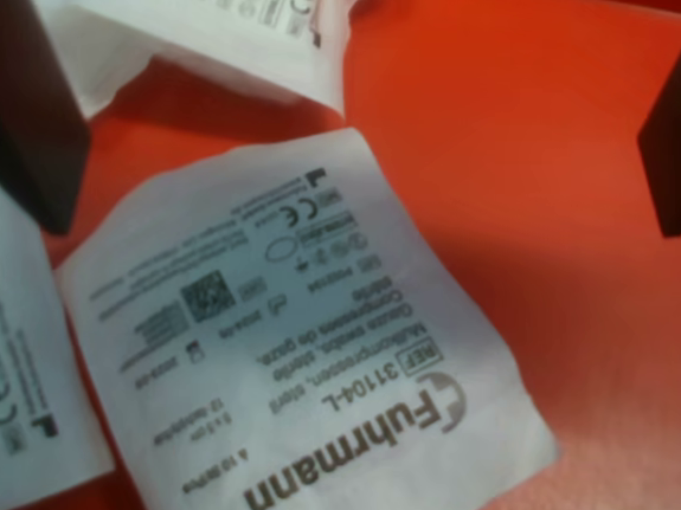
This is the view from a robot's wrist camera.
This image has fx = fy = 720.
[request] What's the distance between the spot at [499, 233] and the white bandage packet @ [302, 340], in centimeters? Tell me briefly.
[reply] Around 6.7 cm, point to point.
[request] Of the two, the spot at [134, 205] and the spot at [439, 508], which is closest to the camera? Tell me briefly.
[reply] The spot at [439, 508] is the nearer one.
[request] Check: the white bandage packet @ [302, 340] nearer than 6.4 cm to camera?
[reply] no
